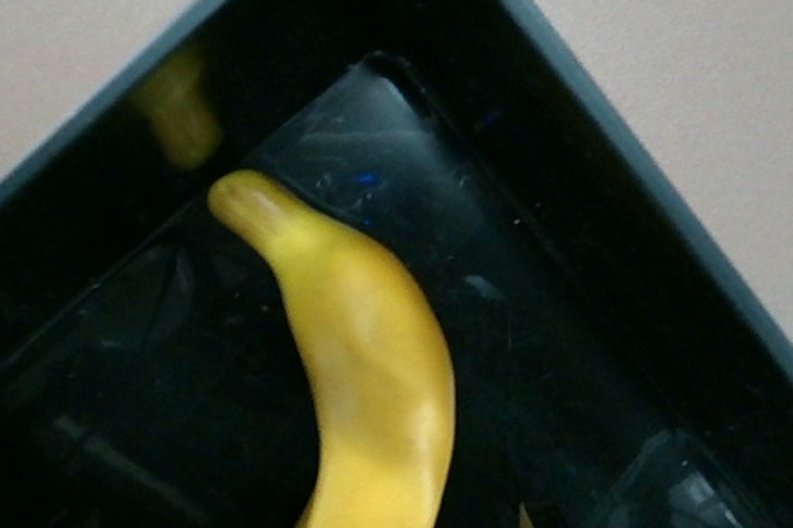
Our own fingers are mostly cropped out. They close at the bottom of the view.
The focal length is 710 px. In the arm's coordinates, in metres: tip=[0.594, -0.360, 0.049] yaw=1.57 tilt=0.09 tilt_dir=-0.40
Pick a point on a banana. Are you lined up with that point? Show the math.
Banana: at (372, 393)
Where the gripper would land: (323, 472)
Offset right in the image ≈ 0.013 m
Offset up in the image ≈ 0.022 m
Image right, in the arm's axes = (cos(yaw), sin(yaw)) = (cos(1.57), sin(1.57)) = (0.001, 1.000)
Image up, in the arm's axes = (-sin(yaw), cos(yaw)) = (-1.000, 0.001)
Move = offset right × image right + offset up × image up = 0.013 × (0.001, 1.000) + 0.022 × (-1.000, 0.001) = (-0.022, 0.013) m
Target = tip + move = (0.594, -0.360) + (-0.022, 0.013) = (0.572, -0.347) m
Length of the move = √((-0.022)² + 0.013²) = 0.026 m
Lined up (within 0.02 m)? 0.026 ≥ 0.02, so no
